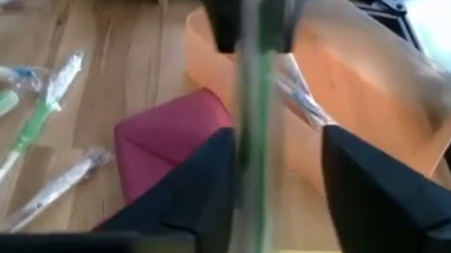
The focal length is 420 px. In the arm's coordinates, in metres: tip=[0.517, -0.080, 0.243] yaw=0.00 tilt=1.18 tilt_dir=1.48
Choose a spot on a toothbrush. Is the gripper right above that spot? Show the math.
Toothbrush: pixel (256, 95)
Where the gripper would land: below the image
Offset right in the image: about -0.011 m
Offset up in the image: about -0.002 m
Image right, in the arm's axes = (cos(yaw), sin(yaw)) = (cos(0.00), sin(0.00)) = (1.000, 0.000)
Image up, in the arm's axes = (-sin(yaw), cos(yaw)) = (0.000, 1.000)
Move = offset right * image right + offset up * image up = -0.011 * (1.000, 0.000) + (-0.002) * (0.000, 1.000) = (-0.011, -0.002) m
New position = tip + move = (0.517, -0.080) + (-0.011, -0.002) = (0.506, -0.082) m
Length of the move = sqrt((-0.011)^2 + (-0.002)^2) = 0.011 m
Lined up (within 0.02 m)? 0.011 < 0.02, so yes
